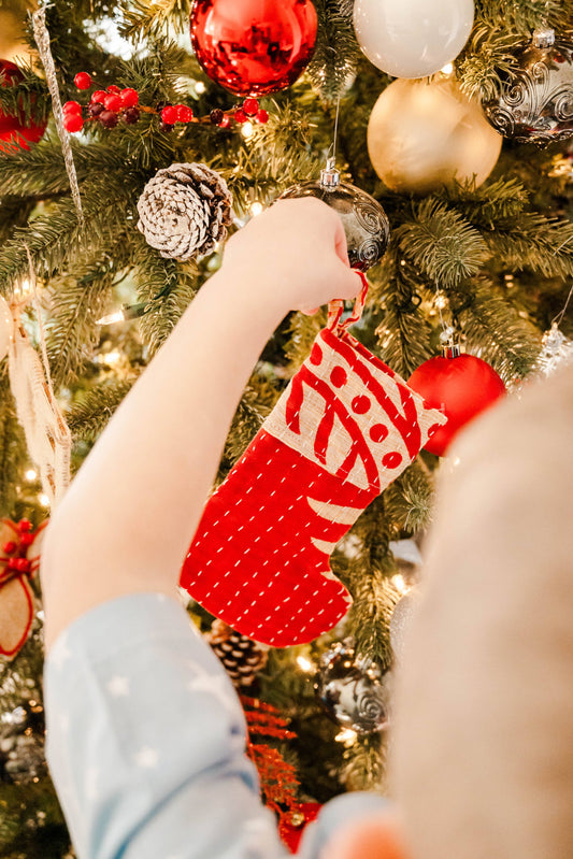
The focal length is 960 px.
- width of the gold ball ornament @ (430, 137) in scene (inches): 3.2
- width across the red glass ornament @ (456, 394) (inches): 2.5
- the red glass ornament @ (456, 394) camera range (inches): 22.6
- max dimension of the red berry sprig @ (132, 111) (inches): 4.5
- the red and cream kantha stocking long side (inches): 9.0
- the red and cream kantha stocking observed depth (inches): 23.7
